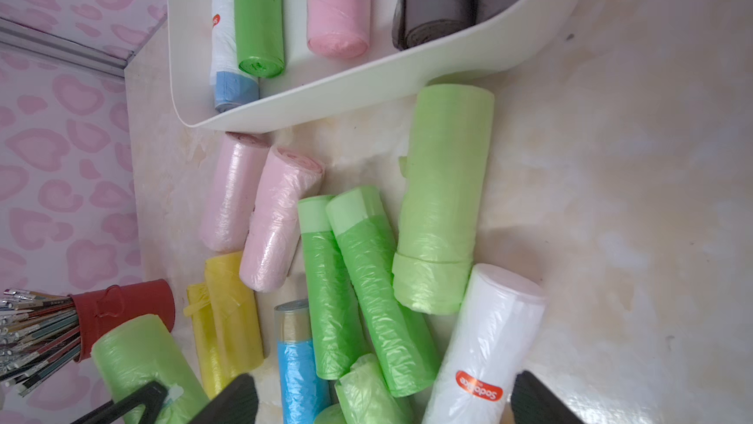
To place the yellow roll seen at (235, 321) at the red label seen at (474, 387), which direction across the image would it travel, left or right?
Right.

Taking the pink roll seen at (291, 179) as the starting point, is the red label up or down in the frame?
Down.

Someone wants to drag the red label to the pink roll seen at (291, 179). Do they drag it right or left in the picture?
Left.

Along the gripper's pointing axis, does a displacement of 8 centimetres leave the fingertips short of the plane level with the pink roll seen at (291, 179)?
Yes.

